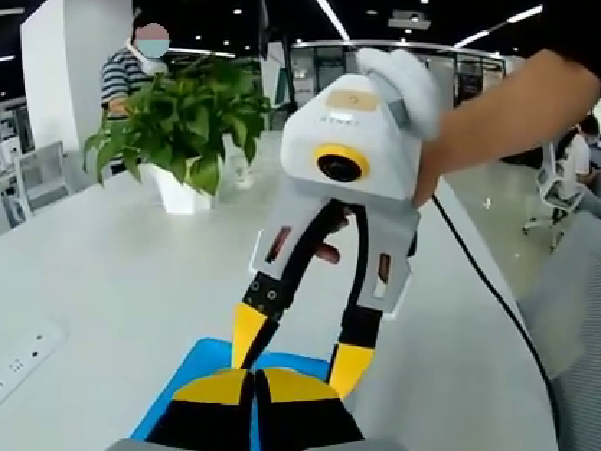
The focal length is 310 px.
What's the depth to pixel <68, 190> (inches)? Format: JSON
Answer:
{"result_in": 73.7}
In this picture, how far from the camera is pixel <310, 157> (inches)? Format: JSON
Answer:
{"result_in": 5.9}
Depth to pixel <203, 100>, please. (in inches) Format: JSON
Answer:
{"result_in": 19.0}
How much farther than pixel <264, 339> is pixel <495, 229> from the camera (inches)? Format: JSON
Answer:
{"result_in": 82.3}
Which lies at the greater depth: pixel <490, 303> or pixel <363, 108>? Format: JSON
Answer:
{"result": "pixel <490, 303>"}
